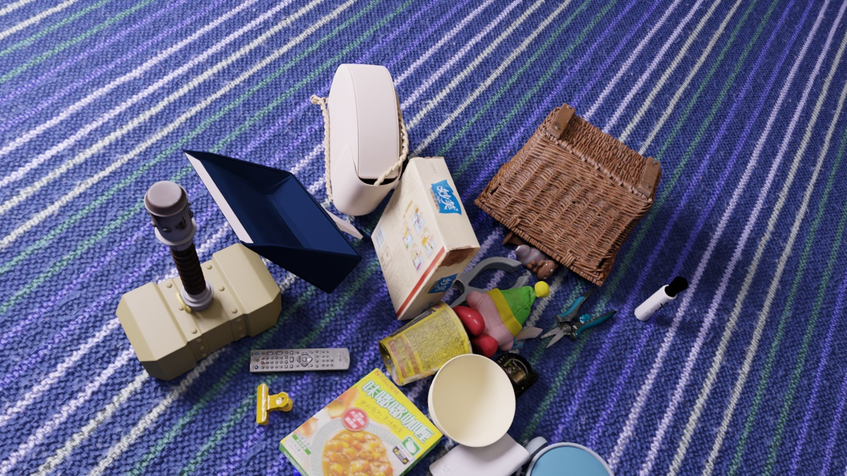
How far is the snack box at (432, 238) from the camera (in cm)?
87.4
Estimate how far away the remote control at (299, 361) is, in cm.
84.7
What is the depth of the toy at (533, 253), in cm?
100.8
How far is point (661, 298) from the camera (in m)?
0.954
